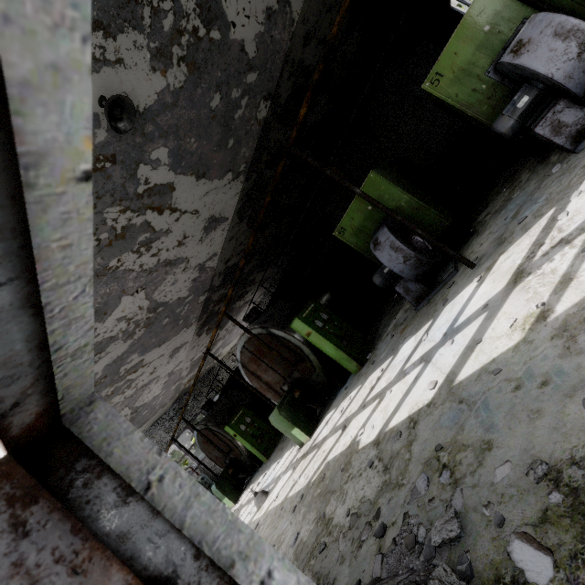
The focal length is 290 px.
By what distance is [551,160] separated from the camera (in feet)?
18.7

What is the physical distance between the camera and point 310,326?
28.8ft

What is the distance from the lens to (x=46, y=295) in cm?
47

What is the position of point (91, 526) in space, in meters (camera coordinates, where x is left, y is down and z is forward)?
(0.40, 0.47, 0.59)

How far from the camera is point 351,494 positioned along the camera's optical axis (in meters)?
4.20

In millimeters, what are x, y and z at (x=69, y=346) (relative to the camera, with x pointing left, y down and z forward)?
(452, 110, 594)

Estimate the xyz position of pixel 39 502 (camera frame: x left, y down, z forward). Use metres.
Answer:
(0.48, 0.40, 0.55)

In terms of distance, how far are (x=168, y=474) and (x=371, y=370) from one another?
23.9ft

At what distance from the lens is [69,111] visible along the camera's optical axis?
34 cm

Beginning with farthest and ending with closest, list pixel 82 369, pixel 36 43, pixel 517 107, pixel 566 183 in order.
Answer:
pixel 517 107 → pixel 566 183 → pixel 82 369 → pixel 36 43

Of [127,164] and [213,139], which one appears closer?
[127,164]

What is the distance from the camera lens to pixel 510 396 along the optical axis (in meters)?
2.70

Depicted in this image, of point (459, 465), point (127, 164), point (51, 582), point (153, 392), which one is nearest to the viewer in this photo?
point (51, 582)

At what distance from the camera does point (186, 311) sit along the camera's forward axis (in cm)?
1327

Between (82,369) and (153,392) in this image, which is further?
(153,392)

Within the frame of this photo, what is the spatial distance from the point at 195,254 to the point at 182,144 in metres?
4.45

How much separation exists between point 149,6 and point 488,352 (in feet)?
23.3

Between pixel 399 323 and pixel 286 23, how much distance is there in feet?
27.3

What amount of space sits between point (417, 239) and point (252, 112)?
5.94m

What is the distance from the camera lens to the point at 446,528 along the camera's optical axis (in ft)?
7.54

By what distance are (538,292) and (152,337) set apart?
486 inches

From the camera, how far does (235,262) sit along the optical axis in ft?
48.5

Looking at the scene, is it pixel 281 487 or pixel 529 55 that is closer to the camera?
pixel 529 55
